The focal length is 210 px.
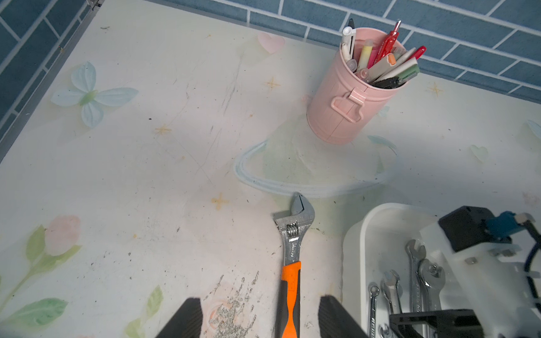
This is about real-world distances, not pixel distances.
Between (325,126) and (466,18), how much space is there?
318 mm

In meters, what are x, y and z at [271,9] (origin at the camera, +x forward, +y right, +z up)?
(0.422, 0.001, 0.290)

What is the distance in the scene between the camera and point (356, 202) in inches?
12.59

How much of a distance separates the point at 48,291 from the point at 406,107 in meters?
0.59

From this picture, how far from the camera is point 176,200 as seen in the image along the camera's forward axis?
0.28 m

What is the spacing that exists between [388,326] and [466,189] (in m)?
0.26

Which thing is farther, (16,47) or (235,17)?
(235,17)

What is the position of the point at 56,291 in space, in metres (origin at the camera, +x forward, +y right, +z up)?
(0.220, -0.243, -0.130)

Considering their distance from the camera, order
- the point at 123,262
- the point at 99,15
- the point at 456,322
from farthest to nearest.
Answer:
the point at 99,15 > the point at 123,262 > the point at 456,322

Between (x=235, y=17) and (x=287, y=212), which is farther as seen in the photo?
(x=235, y=17)

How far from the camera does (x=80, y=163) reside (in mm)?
276

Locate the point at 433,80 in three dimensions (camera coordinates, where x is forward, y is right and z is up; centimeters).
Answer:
(45.5, 33.2, 16.9)

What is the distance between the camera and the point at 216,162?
0.31 meters

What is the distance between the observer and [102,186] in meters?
0.27

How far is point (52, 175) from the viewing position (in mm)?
264

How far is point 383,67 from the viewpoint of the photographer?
9.90 inches

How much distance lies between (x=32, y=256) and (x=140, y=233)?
11.9 cm

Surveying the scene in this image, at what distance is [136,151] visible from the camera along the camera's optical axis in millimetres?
294

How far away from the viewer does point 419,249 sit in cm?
30.8

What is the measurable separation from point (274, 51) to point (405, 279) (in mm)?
412

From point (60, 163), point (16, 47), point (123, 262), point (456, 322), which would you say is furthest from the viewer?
point (16, 47)

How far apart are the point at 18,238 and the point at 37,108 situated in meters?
0.18

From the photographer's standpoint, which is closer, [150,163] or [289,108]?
[150,163]
